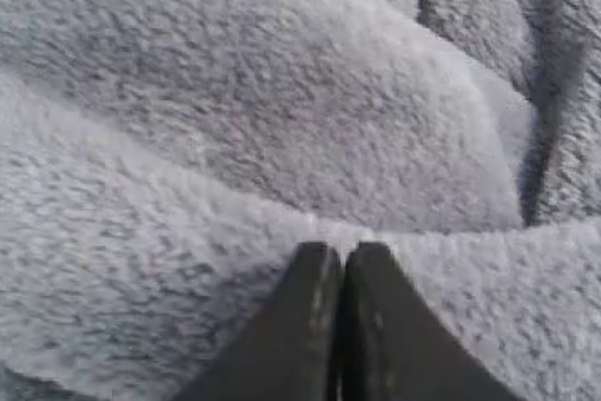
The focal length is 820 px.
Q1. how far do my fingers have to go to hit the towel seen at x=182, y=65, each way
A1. Shift 1.1 in to the left, 1.1 in up and 1.8 in forward.

